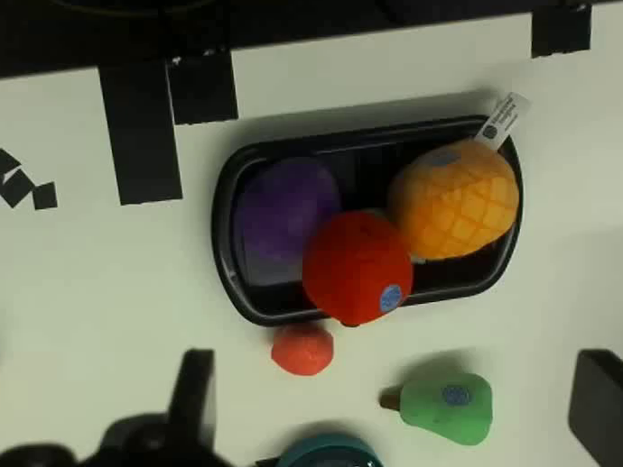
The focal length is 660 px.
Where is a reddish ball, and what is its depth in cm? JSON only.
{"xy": [305, 346], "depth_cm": 55.7}
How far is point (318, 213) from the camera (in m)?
0.492
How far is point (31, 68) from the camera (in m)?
1.250
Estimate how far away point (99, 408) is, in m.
0.597
